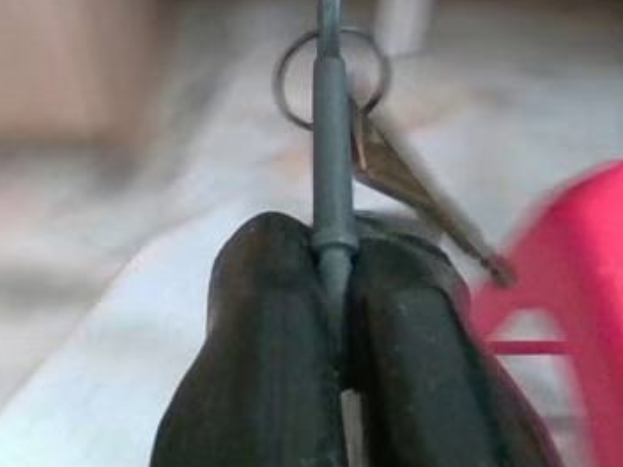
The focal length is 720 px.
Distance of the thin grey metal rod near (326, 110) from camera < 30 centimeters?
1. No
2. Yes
2
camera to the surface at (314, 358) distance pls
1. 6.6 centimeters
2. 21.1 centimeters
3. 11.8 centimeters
1
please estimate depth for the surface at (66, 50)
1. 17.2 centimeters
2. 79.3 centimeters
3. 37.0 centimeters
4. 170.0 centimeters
2
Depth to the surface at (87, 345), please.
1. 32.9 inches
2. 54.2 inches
1
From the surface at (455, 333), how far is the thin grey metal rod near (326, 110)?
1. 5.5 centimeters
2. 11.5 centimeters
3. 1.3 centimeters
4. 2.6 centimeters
1
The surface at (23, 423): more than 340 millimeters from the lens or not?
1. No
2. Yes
2
